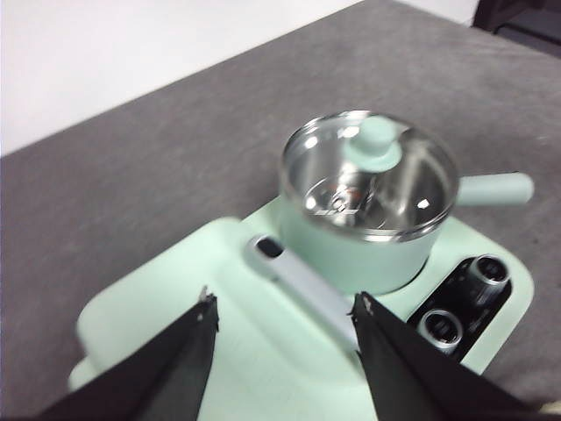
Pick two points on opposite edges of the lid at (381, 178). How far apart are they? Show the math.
Actual size ≈ 15.3 cm
Endpoints: (285, 149), (453, 201)
Apparent size = √((453 − 285)² + (201 − 149)²) = 176 px
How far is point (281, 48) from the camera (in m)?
0.806
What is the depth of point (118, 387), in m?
0.076
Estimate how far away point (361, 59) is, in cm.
78.0
